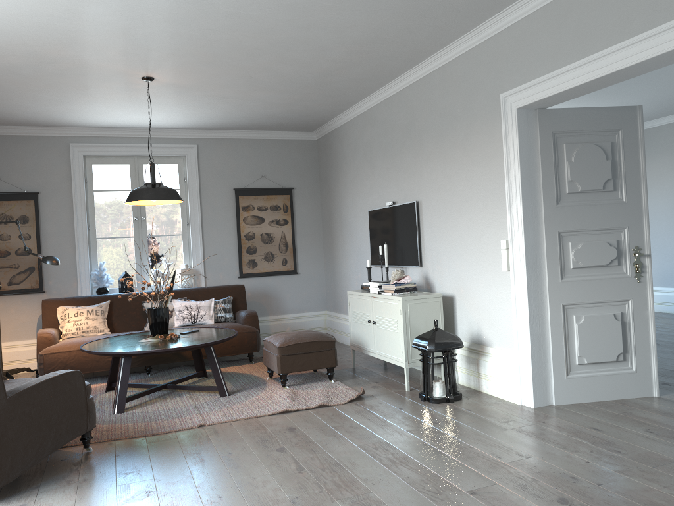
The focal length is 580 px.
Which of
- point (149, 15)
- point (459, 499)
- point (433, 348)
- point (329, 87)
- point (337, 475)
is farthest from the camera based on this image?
point (329, 87)

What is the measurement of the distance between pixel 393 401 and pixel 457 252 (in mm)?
1328

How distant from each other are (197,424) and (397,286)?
1.95 meters

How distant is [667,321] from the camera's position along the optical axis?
751 centimetres

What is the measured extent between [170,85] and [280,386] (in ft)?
9.39

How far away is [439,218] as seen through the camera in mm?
5061

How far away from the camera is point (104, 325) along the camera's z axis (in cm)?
606

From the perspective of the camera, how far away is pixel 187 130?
23.4 feet

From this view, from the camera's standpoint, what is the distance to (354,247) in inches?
269

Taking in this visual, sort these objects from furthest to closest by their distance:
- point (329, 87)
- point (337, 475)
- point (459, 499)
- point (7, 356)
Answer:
point (7, 356) → point (329, 87) → point (337, 475) → point (459, 499)

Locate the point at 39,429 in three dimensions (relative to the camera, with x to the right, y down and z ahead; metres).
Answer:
(-1.63, 0.99, 3.20)

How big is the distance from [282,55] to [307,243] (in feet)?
11.2

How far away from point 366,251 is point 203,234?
2.13 m

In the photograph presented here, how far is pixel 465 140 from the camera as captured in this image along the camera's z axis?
183 inches

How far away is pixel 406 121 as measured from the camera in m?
5.52

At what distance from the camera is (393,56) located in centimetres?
484

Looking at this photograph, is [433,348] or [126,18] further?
[433,348]

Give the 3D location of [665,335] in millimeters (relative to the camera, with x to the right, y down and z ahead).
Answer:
(3672, 960, 6532)

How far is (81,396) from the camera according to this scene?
3489mm

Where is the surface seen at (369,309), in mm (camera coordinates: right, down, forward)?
(294, 548, 5272)

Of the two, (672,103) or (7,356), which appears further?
(672,103)

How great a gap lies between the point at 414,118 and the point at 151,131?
11.1ft

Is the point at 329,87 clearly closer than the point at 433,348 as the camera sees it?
No
